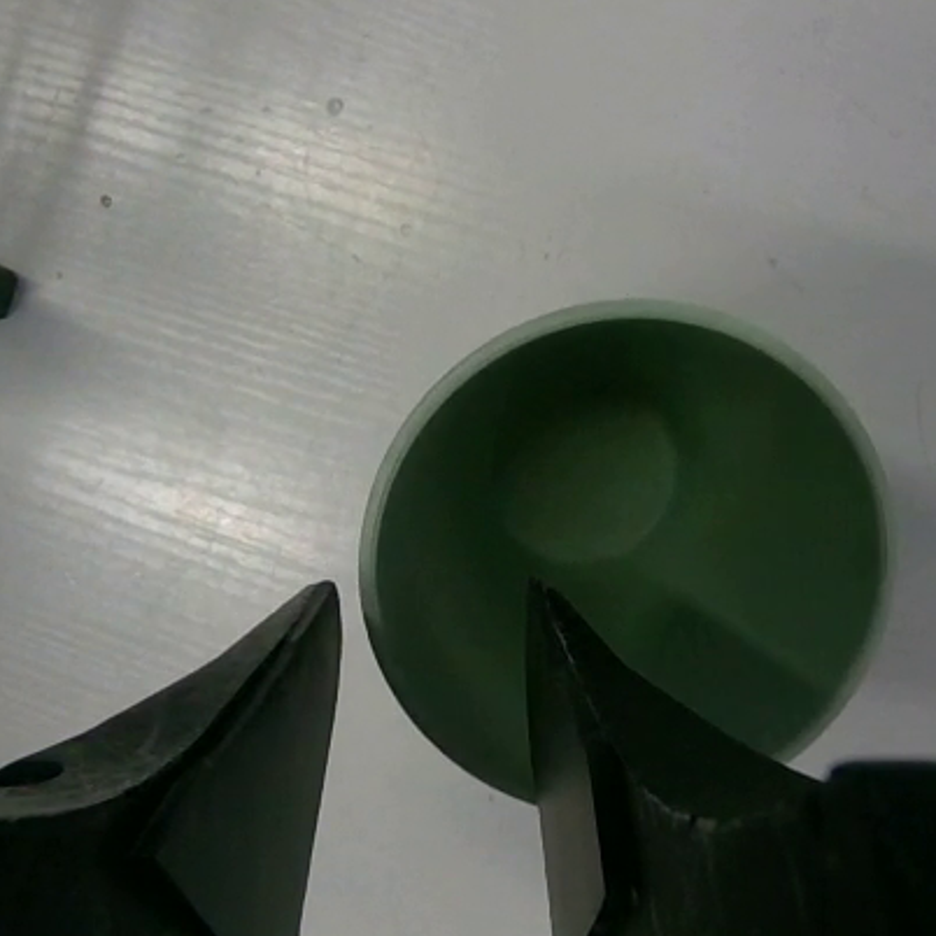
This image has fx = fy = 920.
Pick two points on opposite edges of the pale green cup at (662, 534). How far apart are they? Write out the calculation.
Real size ≈ 7.6 cm
Endpoints: (362, 581), (880, 501)
Size in pixels = √((880 − 362)² + (581 − 501)²) = 524 px
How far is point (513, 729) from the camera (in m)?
0.153
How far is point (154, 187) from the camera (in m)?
0.229
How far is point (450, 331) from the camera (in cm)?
23.1
